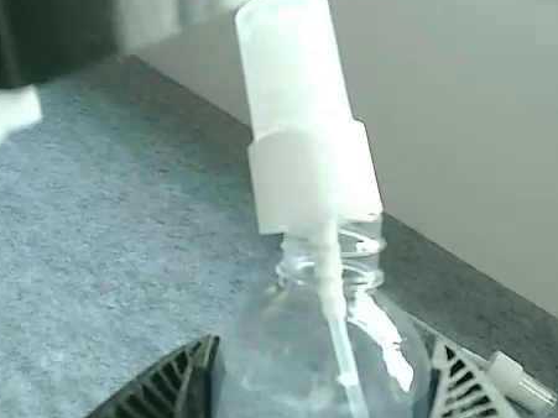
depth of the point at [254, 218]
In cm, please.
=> Depth: 42.9 cm.
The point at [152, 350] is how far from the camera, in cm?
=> I'd say 27.9 cm.
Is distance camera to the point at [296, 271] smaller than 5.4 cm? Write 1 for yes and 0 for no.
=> 0
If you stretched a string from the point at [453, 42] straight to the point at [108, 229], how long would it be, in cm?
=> Looks like 29.9 cm.
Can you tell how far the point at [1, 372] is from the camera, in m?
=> That's 0.240 m.
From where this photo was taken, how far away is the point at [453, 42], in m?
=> Maybe 0.449 m.
